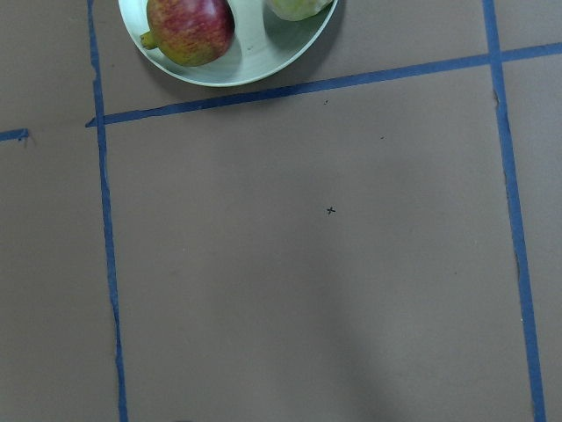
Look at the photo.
For this image, determine the depth of the surface at (284, 386). A rough figure will do. approx. 40 cm
Report the point-to-point distance between the surface at (198, 123) and the surface at (506, 14). A rough figure will do. approx. 31 cm
Can you tell how far the surface at (198, 123) is from the camera? A rough figure will do. approx. 42 cm
Estimate depth: the surface at (428, 269). A rough figure will do. approx. 38 cm
